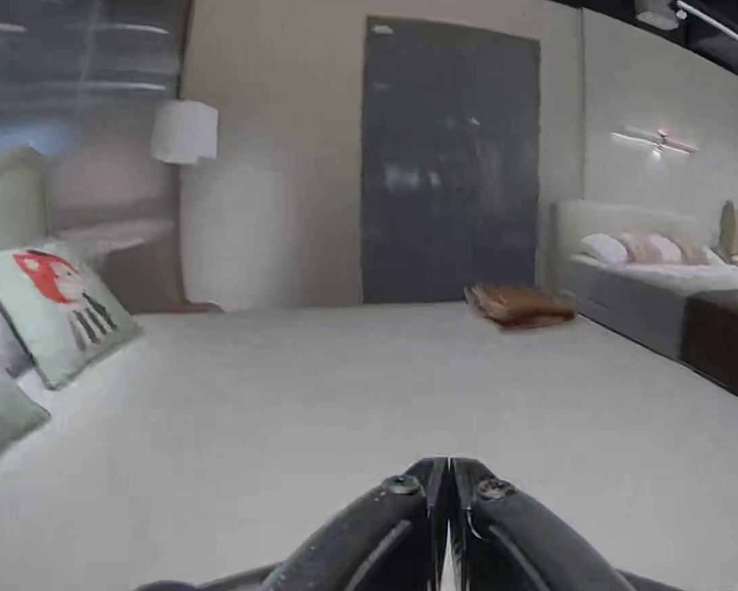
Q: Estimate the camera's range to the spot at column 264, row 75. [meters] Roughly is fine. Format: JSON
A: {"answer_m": 2.53}
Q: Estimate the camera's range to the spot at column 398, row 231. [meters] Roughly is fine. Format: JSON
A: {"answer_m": 2.86}
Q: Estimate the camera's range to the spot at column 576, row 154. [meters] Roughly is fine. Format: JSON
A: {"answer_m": 2.79}
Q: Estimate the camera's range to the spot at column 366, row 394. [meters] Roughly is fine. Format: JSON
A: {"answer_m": 0.72}
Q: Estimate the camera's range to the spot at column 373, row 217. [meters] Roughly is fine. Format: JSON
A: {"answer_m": 2.83}
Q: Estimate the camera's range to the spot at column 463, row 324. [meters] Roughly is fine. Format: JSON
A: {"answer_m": 1.10}
